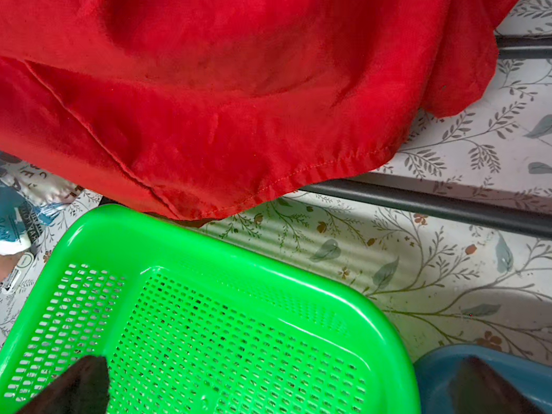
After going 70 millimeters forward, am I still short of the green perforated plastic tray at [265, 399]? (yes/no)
Yes
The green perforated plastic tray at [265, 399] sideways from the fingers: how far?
For the green perforated plastic tray at [265, 399]: 1.8 centimeters left.
